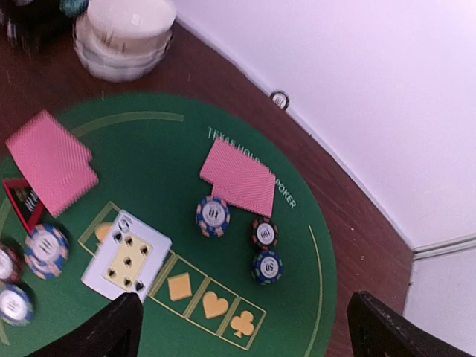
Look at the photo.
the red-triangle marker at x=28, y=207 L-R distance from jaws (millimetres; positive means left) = +210
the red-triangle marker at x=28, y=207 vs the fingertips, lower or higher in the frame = higher
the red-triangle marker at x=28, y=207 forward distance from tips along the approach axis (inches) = 4
